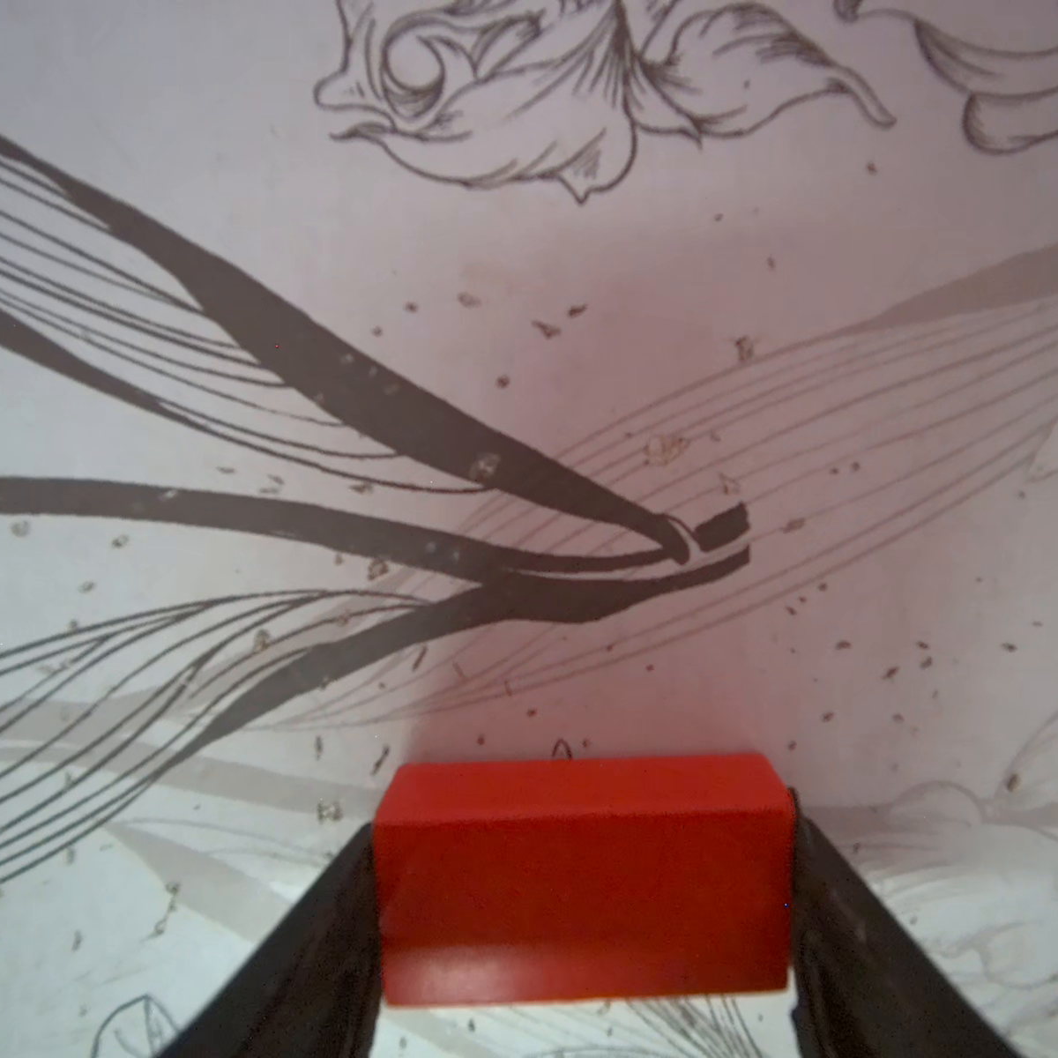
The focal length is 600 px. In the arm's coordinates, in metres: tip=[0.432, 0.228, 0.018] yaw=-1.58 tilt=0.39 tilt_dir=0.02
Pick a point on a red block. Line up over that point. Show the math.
Red block: pixel (584, 879)
Spot straight below the gripper: (588, 858)
Error right in the picture ≈ -0.001 m
Error up in the picture ≈ 0.003 m
Picture right, in the arm's axes = (cos(yaw), sin(yaw)) = (cos(-1.58), sin(-1.58)) = (-0.009, -1.000)
Picture up, in the arm's axes = (-sin(yaw), cos(yaw)) = (1.000, -0.009)
Move = error right · picture right + error up · picture up = -0.001 · (-0.009, -1.000) + 0.003 · (1.000, -0.009) = (0.003, 0.001) m
Target = tip + move = (0.432, 0.228) + (0.003, 0.001) = (0.435, 0.229) m
Length of the move = √(0.003² + 0.001²) = 0.003 m
Lined up before the move (within 0.02 m)? 0.003 < 0.02, so yes
